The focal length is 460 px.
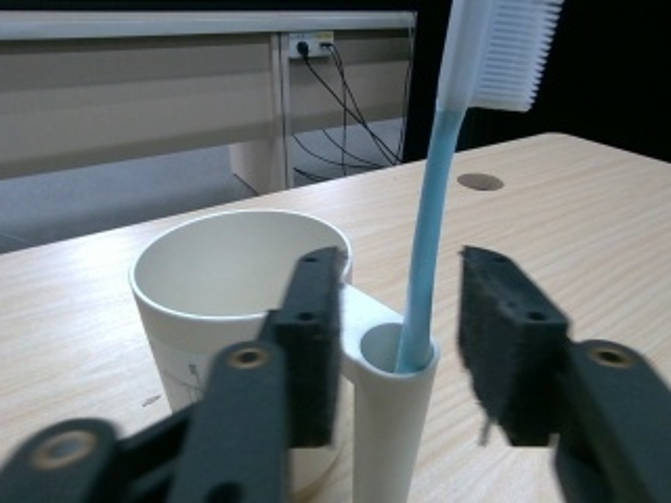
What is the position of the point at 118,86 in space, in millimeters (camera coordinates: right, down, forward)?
(-629, -480, 1362)

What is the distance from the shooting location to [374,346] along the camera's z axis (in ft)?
0.42

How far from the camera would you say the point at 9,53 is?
1.21 m

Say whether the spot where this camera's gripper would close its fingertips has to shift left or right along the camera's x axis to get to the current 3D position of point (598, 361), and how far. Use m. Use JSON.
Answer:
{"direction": "right", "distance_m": 0.021}

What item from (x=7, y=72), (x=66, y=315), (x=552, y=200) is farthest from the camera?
(x=7, y=72)

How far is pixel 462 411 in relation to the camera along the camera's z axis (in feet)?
0.72

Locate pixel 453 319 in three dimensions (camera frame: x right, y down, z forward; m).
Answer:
(0.075, 0.043, 0.282)

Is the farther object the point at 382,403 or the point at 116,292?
the point at 116,292

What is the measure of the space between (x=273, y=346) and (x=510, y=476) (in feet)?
0.55

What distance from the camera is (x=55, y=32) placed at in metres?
1.20

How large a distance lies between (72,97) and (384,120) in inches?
42.92

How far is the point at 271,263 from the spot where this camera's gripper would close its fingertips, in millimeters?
101

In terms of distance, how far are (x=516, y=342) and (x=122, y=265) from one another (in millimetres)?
326

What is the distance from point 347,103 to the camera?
173.0cm

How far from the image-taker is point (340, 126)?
1.78 metres

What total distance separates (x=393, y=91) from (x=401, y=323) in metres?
1.82

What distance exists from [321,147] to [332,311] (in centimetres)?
204.7

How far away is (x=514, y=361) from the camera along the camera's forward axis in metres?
0.07

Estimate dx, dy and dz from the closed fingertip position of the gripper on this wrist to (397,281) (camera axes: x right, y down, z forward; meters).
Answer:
(0.027, 0.014, 0.206)

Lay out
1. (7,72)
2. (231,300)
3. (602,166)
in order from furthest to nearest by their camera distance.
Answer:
(7,72) → (602,166) → (231,300)

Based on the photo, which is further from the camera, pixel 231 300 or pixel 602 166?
pixel 602 166

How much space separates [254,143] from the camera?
1910mm

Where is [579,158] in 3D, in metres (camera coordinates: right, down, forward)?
(0.304, -0.116, 0.545)

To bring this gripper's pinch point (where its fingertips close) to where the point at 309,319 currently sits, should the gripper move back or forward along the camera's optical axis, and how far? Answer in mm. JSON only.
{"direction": "back", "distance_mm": 35}

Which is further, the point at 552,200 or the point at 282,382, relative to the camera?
the point at 552,200

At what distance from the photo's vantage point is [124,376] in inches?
9.70
